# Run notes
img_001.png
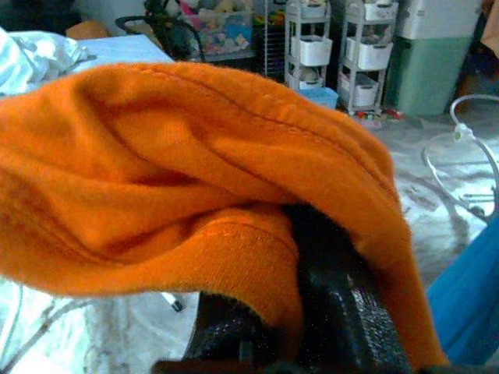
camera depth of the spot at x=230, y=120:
6.8 cm
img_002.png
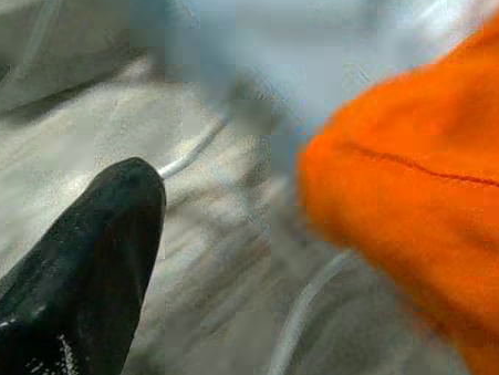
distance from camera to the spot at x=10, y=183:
86.8 cm
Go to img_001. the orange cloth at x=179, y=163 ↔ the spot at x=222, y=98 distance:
1.6 cm
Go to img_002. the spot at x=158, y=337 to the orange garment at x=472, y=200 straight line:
82.1 cm
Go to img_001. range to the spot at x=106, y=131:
7.2 cm
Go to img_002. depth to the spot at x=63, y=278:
6.3 cm
